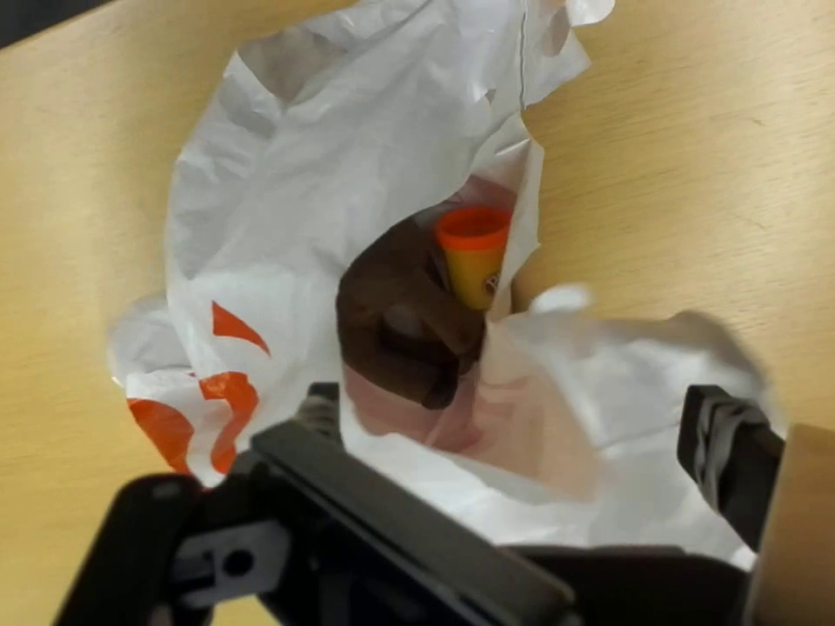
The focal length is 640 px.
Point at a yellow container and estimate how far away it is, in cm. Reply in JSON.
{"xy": [472, 227], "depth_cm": 39.0}
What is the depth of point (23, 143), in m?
0.453
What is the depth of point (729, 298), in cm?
42.4
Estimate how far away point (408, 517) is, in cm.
9.0
